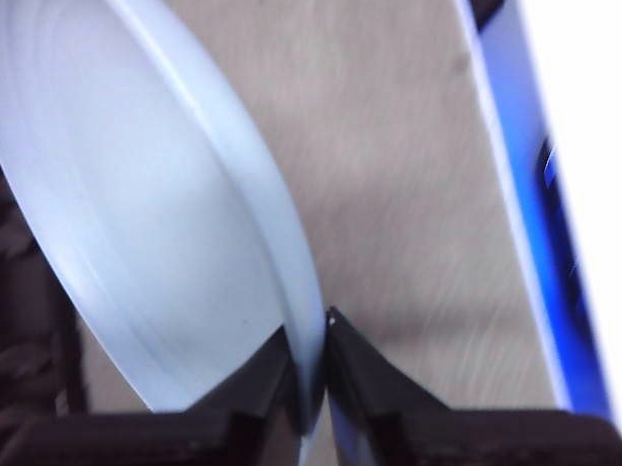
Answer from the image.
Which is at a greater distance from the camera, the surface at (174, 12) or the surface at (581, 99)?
the surface at (174, 12)
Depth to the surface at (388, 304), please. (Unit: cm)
28.6 centimeters
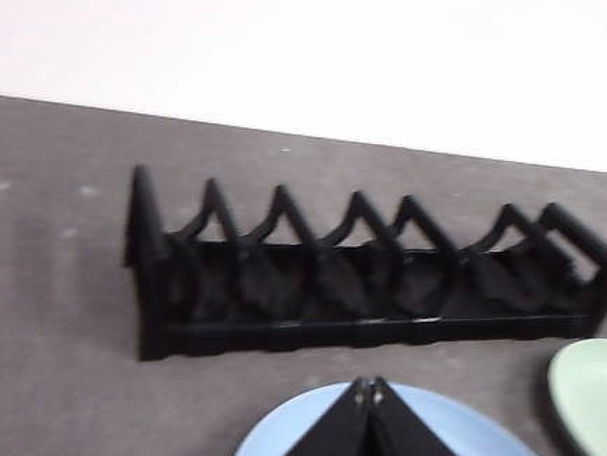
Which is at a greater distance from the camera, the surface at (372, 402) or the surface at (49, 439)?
the surface at (49, 439)
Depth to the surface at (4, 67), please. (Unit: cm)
68.9 centimeters
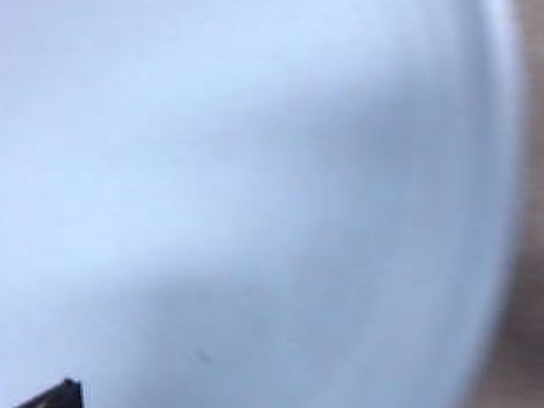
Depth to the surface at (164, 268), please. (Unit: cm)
20.4 centimeters
